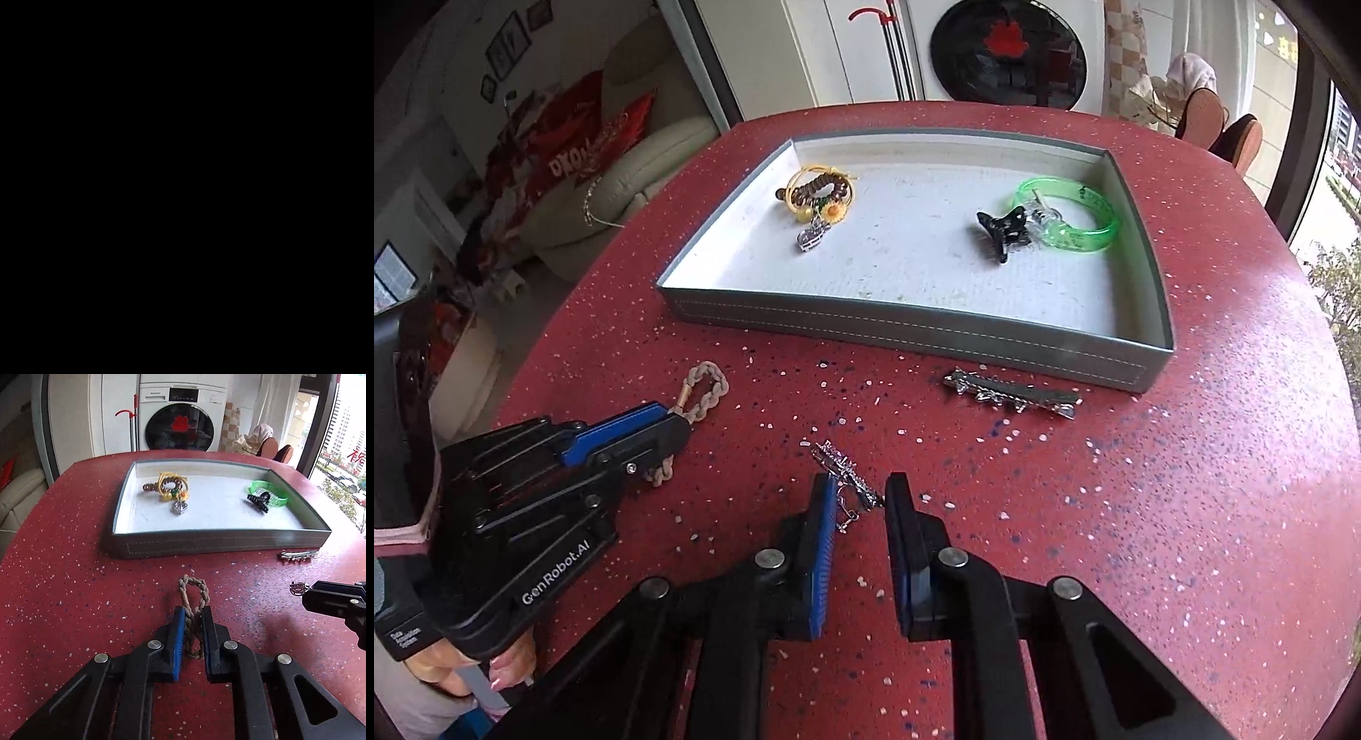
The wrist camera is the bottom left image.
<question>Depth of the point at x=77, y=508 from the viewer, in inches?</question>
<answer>Around 9.6 in.</answer>
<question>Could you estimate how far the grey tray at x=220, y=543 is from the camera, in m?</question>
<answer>0.176 m from the camera.</answer>
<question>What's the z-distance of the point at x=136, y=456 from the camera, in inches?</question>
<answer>Around 16.1 in.</answer>
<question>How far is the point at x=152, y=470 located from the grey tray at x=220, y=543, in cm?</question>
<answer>Best guess: 21.7 cm.</answer>
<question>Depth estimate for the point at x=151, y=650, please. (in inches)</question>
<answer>That's 2.9 in.</answer>
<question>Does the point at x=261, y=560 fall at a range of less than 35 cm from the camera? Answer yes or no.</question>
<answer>Yes.</answer>
